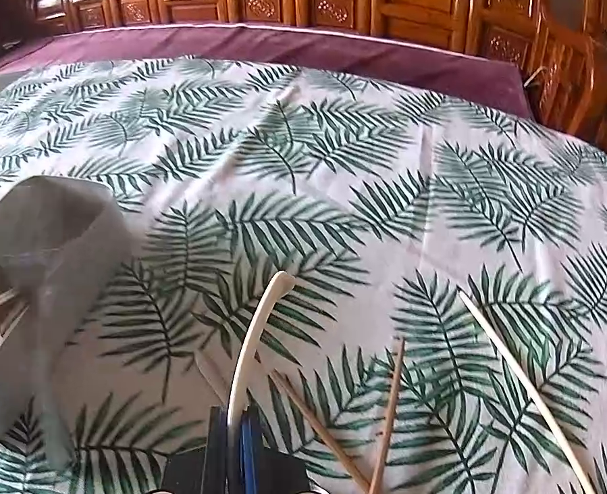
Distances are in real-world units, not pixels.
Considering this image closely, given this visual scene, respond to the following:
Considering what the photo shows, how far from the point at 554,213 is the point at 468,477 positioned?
0.286 metres

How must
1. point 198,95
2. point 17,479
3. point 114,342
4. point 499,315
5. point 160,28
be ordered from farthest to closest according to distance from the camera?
1. point 160,28
2. point 198,95
3. point 499,315
4. point 114,342
5. point 17,479

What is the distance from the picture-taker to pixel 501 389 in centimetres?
24.0

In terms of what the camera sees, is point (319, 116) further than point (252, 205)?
Yes

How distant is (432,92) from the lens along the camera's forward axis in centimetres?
52.4

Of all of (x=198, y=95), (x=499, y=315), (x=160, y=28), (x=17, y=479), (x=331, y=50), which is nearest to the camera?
(x=17, y=479)

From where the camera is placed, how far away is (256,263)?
0.306 meters

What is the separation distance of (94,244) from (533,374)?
1.043 ft

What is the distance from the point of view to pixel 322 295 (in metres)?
0.287

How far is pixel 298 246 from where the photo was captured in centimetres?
31.9

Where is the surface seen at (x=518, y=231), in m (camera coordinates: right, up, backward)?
(0.197, 0.021, -0.344)

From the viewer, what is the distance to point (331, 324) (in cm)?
27.1

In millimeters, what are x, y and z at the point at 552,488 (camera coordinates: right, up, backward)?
(163, -136, -192)

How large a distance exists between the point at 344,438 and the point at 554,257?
0.251 m

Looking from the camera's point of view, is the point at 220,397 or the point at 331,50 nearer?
the point at 220,397

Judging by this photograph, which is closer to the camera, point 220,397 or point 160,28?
point 220,397

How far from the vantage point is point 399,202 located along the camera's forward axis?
35.9cm

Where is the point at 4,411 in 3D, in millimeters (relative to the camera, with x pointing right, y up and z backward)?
(-186, -98, -196)

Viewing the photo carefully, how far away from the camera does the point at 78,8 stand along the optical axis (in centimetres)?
127.0

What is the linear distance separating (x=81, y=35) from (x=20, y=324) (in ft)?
4.847

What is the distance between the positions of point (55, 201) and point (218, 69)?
0.350m

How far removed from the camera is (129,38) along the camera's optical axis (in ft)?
3.633

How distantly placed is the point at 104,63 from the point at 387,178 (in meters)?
0.569
